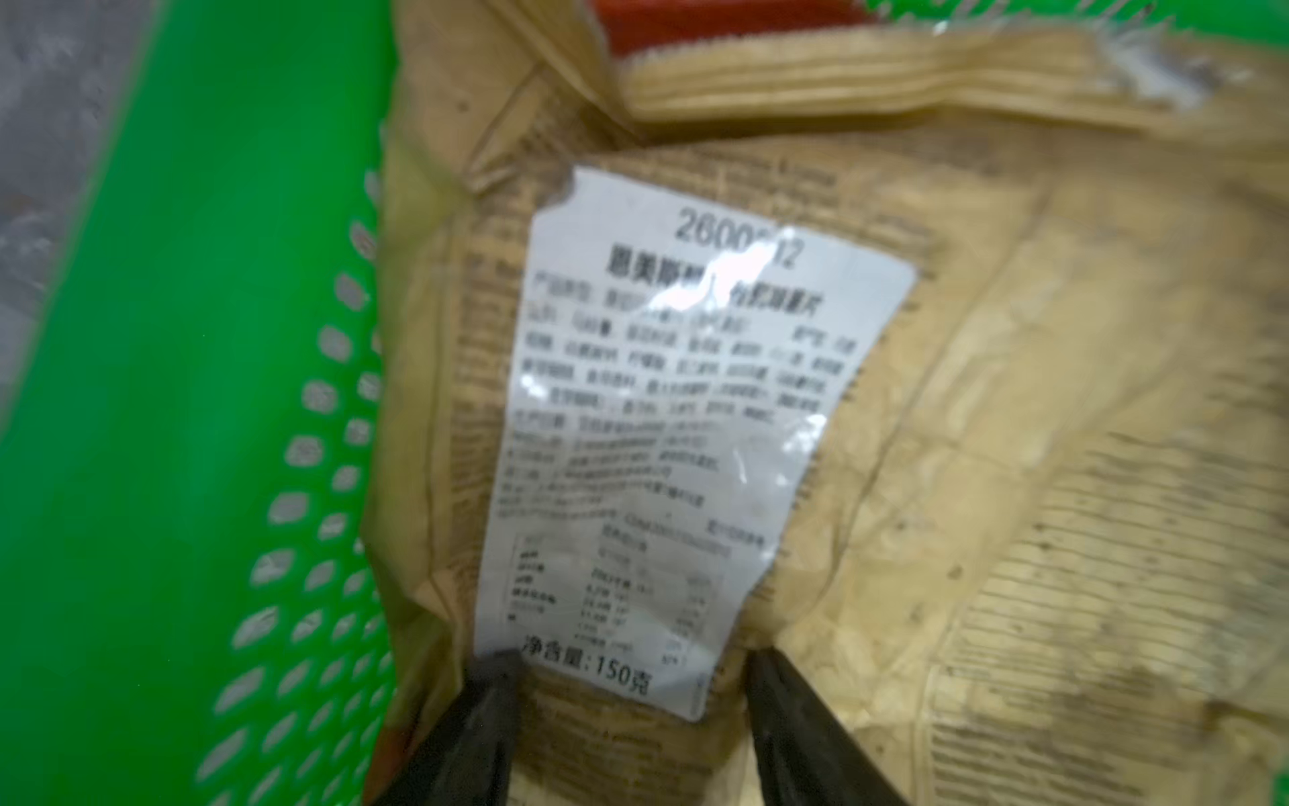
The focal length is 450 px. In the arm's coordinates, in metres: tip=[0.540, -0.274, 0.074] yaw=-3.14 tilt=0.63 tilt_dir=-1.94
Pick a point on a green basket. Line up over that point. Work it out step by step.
Green basket: at (239, 303)
Spot straight below the gripper: (635, 665)
Offset right in the picture ≈ -0.059 m
Offset up in the picture ≈ 0.058 m
Picture right, in the arm's axes = (cos(yaw), sin(yaw)) = (cos(-3.14), sin(-3.14)) = (-1.000, -0.002)
Picture up, in the arm's axes = (-sin(yaw), cos(yaw)) = (0.002, -1.000)
Move = offset right × picture right + offset up × picture up = -0.059 × (-1.000, -0.002) + 0.058 × (0.002, -1.000) = (0.059, -0.058) m
Goal = tip + move = (0.540, -0.274) + (0.059, -0.058) = (0.599, -0.332) m
Distance to move = √(0.059² + (-0.058)²) = 0.083 m
Lined up to begin with (within 0.02 m)? 0.083 ≥ 0.02, so no
